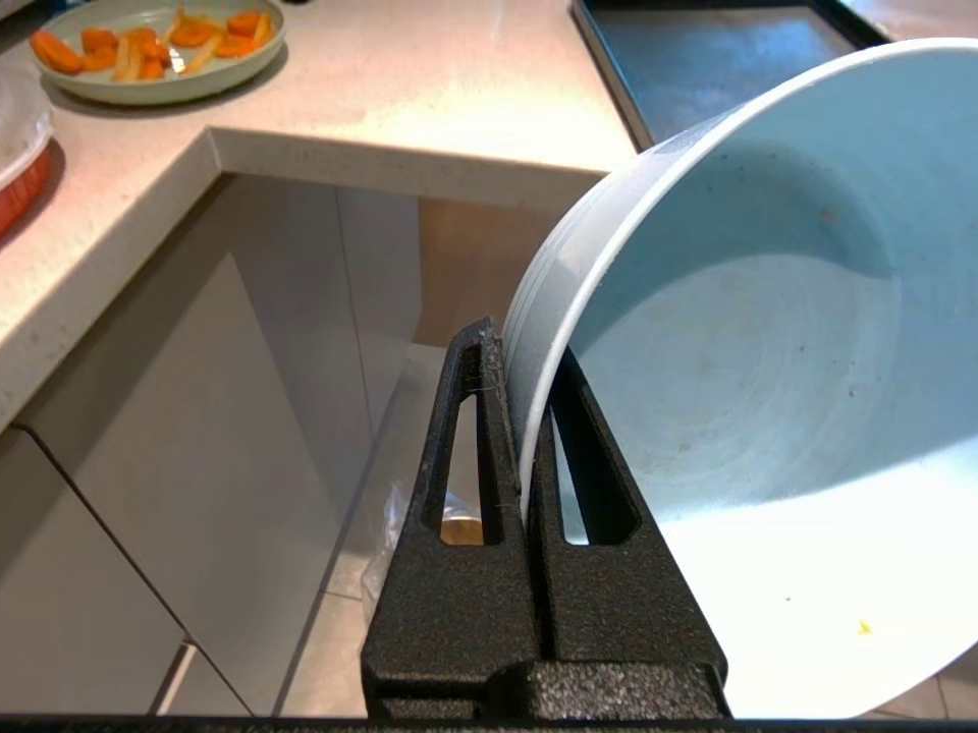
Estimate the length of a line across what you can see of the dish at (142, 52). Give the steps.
Actual size ≈ 18.2 cm
Edge pixels: (34, 52), (278, 52)
Size in the image = 278 − 34 = 244 px
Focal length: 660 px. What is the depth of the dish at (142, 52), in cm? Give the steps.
Distance from the camera = focal length × actual size / size in the image = 660 × 18.2 / 244 = 49.2 cm
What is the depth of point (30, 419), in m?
0.382
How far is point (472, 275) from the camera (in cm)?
162.4
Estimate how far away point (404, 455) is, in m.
1.262
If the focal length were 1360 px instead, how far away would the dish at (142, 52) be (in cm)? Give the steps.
Distance from the camera = focal length × actual size / size in the image = 1360 × 18.2 / 244 = 101.4 cm
